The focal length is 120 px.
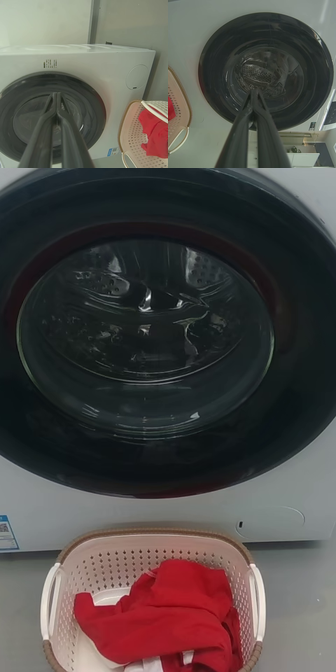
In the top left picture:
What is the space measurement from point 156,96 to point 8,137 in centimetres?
67.8

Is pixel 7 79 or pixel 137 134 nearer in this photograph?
pixel 7 79

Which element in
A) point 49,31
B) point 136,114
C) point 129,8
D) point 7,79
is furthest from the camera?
point 49,31

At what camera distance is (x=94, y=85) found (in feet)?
1.616

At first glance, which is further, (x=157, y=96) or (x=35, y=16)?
(x=35, y=16)

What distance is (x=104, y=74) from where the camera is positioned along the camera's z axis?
49.2 centimetres

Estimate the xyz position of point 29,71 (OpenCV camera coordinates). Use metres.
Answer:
(-0.194, -0.045, 0.391)

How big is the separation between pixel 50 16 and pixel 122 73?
765 millimetres

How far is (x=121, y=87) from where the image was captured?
53.5cm

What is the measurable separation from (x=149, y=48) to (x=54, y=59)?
45.0 cm

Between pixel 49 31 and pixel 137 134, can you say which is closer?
pixel 137 134

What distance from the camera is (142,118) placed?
0.499 metres

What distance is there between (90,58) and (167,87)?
1.092 ft

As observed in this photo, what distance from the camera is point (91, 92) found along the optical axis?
467mm

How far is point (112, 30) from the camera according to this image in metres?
0.875

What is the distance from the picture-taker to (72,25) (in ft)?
3.267

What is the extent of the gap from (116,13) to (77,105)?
0.690 meters

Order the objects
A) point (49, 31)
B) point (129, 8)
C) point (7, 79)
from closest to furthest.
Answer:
point (7, 79) < point (129, 8) < point (49, 31)

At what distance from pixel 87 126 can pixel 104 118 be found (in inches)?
3.38

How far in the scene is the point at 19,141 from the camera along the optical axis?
0.469 metres

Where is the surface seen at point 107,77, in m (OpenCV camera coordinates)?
(0.092, -0.024, 0.500)

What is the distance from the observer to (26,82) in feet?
1.222

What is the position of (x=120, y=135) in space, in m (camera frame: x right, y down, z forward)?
(0.168, 0.239, 0.560)
